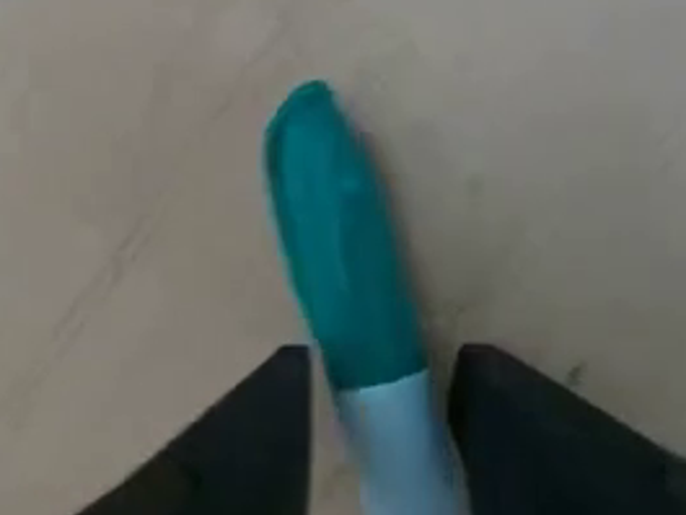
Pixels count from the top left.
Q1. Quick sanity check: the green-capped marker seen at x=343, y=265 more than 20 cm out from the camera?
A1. no

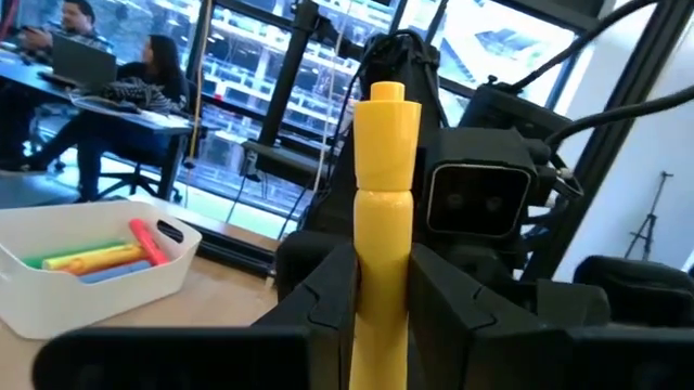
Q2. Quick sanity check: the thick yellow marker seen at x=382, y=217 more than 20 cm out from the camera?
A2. no

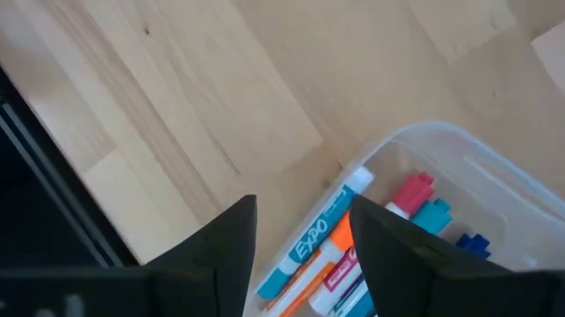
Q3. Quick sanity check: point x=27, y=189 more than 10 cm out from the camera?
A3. yes

